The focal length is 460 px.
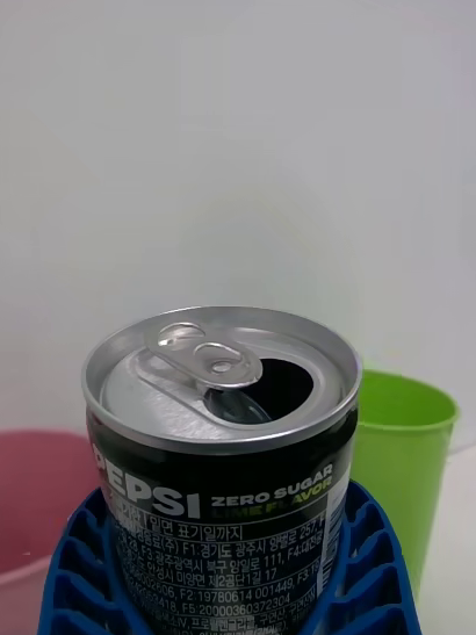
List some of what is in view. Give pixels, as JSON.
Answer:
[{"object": "can", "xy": [223, 471]}]

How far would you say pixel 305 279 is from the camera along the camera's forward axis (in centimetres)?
50.4

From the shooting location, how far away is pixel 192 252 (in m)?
0.421

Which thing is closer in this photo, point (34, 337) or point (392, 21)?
point (34, 337)

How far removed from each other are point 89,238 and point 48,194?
44 mm

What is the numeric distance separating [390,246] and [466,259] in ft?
0.566

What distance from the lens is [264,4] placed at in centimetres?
41.9

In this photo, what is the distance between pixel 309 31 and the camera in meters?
0.449

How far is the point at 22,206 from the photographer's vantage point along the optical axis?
340mm

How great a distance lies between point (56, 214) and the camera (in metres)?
0.353

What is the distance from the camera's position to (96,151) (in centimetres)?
36.2

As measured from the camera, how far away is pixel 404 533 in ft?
1.372

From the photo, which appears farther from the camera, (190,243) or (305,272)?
(305,272)

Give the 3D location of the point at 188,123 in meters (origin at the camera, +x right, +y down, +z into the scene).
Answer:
(-0.043, -0.168, 0.400)

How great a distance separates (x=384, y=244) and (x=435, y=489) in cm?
28.7

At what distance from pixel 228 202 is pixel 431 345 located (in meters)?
0.406

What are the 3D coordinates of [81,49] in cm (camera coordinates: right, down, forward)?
(-11.7, -20.2, 34.7)

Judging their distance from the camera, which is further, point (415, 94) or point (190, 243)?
point (415, 94)
